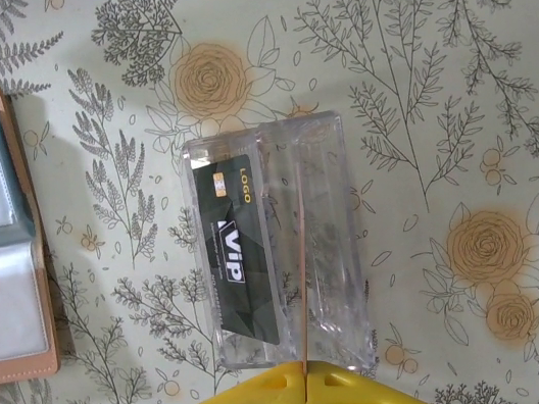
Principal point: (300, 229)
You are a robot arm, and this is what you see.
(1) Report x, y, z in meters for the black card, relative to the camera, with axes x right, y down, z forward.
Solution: [-0.033, -0.013, 0.184]
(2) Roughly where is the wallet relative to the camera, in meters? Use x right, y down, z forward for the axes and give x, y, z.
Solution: [-0.156, 0.048, 0.214]
